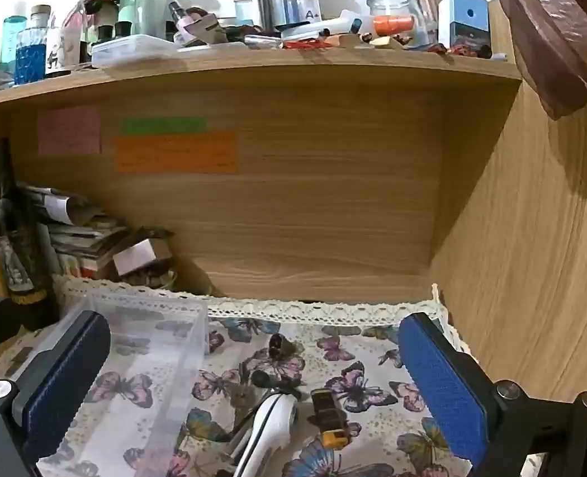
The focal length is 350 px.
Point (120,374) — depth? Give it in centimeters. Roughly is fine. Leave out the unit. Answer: 35
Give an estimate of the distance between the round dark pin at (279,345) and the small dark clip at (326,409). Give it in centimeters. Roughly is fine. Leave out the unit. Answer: 12
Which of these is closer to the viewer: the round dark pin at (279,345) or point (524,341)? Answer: point (524,341)
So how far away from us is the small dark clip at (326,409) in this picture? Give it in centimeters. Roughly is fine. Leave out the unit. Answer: 33
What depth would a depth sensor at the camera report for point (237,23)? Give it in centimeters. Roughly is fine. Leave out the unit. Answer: 39
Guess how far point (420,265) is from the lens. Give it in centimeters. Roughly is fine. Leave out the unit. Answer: 55
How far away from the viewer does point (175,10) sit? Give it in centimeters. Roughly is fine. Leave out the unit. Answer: 35
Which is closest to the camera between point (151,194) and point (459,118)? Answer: point (459,118)
